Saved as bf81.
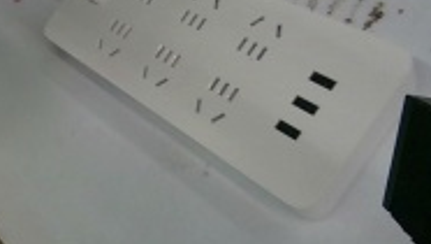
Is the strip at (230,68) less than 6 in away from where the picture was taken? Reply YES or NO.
NO
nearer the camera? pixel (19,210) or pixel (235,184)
Pixel (235,184)
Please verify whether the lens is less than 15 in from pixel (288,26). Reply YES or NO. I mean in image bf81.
YES
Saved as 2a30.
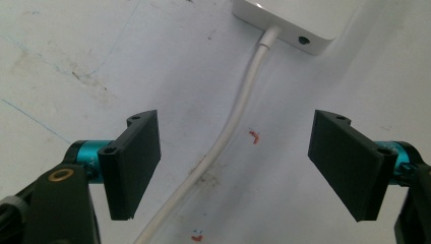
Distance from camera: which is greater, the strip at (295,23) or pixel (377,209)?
The strip at (295,23)
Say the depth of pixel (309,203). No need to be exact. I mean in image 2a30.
About 7 in
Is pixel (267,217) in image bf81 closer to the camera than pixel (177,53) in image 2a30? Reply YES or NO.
NO
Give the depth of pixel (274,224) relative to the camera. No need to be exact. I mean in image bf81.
About 10 in
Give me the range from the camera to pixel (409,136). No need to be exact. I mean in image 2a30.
About 7 in
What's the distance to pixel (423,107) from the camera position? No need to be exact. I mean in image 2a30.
About 7 in
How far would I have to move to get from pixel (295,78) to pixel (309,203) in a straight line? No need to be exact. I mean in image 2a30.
About 4 in
